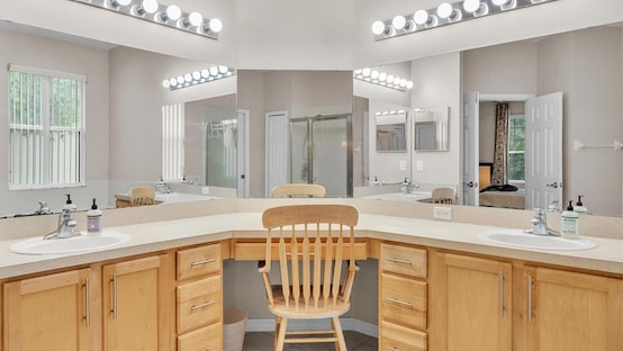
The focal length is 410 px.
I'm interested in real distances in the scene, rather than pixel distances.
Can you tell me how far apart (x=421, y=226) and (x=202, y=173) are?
1.39m

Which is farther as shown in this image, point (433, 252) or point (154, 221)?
point (154, 221)

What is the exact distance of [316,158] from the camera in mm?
2804

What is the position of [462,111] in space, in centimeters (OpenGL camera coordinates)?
(88, 37, -241)

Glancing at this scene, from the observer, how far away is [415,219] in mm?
2523

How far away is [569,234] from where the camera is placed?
190cm

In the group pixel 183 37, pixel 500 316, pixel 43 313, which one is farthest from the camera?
pixel 183 37

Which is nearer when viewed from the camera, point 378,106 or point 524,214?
point 524,214

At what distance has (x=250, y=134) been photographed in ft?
9.14

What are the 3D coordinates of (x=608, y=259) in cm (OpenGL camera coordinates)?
(109, -31, -155)

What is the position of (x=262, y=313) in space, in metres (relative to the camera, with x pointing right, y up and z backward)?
(-0.34, -0.94, -2.84)

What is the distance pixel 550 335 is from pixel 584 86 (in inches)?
47.3

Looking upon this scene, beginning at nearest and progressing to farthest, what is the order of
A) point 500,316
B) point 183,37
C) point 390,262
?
point 500,316 < point 390,262 < point 183,37

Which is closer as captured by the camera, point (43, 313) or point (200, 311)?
point (43, 313)

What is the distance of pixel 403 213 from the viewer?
8.64 ft

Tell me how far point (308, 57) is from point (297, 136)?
54cm

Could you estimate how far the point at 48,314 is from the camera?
150 centimetres

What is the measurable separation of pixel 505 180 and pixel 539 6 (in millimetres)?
916

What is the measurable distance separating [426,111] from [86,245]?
1.99m

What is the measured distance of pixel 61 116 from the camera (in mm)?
2029

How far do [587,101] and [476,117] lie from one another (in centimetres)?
52

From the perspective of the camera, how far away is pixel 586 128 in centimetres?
204

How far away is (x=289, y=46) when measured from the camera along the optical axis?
2799mm
